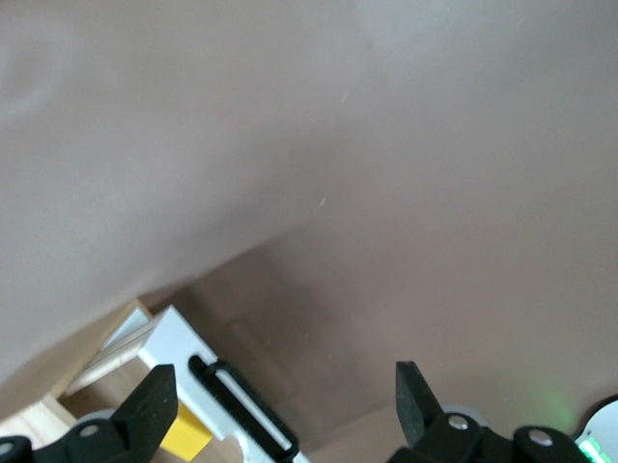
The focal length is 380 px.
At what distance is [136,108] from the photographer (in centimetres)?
49.5

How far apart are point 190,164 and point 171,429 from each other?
1.107 ft

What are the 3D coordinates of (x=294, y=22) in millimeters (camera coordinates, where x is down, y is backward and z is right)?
(-253, -446, -21)

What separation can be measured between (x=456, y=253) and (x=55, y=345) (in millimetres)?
646

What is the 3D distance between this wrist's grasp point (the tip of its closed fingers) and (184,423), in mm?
343

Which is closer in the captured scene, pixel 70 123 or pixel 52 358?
pixel 70 123

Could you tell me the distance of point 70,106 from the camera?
19.60 inches

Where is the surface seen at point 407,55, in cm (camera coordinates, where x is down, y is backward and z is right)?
(-21.5, -45.0, 11.6)

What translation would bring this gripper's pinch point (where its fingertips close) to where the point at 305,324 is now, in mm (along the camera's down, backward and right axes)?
(87, -434, 1)

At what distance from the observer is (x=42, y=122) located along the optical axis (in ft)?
1.664

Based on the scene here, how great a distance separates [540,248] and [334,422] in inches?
17.78

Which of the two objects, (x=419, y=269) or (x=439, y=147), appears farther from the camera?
(x=419, y=269)

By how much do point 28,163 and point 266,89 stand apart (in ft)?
1.189

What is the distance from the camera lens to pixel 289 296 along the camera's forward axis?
0.581 metres

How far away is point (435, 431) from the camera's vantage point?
0.103 meters

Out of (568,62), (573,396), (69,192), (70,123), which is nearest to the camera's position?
(568,62)

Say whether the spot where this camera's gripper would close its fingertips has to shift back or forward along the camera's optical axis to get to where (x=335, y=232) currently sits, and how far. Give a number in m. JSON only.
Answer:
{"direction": "forward", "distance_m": 0.375}

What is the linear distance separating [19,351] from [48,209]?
0.262 meters

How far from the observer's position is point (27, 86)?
19.35 inches

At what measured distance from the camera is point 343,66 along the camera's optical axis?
459 millimetres

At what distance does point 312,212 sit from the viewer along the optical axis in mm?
530

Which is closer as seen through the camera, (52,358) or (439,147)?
(439,147)

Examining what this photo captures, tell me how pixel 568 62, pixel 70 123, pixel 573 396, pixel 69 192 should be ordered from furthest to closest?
pixel 573 396, pixel 69 192, pixel 70 123, pixel 568 62

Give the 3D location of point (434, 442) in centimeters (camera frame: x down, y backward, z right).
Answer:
(5.5, -9.7, 3.2)

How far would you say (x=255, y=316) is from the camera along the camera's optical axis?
0.599 meters

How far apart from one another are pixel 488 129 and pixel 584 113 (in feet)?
0.377

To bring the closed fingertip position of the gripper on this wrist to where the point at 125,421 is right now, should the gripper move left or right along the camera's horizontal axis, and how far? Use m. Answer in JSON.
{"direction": "left", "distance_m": 0.046}
